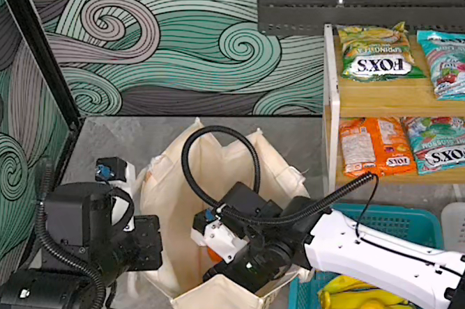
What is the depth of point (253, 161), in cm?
80.5
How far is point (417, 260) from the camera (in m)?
0.544
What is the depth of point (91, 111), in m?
1.270
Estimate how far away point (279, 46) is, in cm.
113.2
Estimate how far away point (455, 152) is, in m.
0.919
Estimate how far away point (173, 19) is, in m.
1.072
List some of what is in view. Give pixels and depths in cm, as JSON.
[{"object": "teal Fox's candy bag", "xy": [438, 143], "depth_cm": 93.0}, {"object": "white wooden two-tier shelf", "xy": [438, 105], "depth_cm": 78.5}, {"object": "yellow green Fox's candy bag", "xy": [365, 53], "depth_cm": 81.7}]
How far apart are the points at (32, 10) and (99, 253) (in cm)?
70.6
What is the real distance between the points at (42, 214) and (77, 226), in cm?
3.9
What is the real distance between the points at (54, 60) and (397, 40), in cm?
76.3
